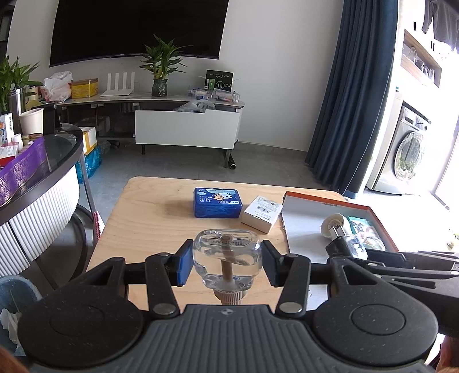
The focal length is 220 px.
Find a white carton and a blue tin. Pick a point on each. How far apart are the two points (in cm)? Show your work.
White carton: at (262, 214), depth ≈ 38.6 cm
Blue tin: at (217, 202), depth ≈ 38.4 cm
Difference in the image plane ≈ 8.4 cm
Depth difference = 38.6 - 38.4 = 0.2 cm
Total distance = sqrt(difference in the image plane^2 + depth difference^2) = sqrt(8.4^2 + 0.2^2) = 8.4 cm
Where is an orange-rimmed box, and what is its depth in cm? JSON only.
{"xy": [330, 202], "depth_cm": 42.8}
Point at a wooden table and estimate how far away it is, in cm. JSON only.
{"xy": [149, 224], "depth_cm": 35.2}
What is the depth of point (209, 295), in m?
0.26
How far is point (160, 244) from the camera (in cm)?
32.1
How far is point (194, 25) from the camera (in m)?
1.08
